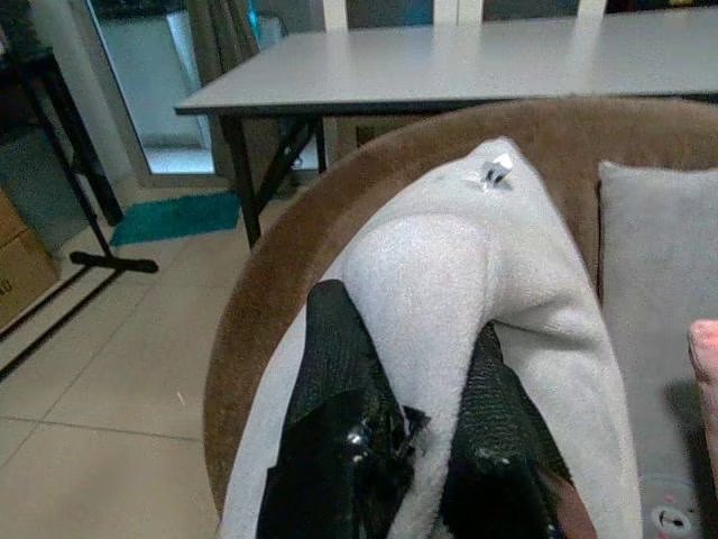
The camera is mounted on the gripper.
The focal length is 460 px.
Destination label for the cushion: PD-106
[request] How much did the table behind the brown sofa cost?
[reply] Can't tell from a photo.
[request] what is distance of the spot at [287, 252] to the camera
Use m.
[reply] Its depth is about 0.46 m.
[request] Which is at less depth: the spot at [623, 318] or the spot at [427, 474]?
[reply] I'd say the spot at [427, 474].
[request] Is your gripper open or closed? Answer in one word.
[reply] Open
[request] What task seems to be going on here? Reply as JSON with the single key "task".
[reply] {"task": "handling a soft light grey item on the brown sofa"}
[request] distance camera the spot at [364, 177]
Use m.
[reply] It's roughly 0.52 m from the lens.
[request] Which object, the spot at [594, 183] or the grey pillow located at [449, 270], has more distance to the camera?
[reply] the spot at [594, 183]
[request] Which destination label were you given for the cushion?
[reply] The cushion's destination label is PD-106.
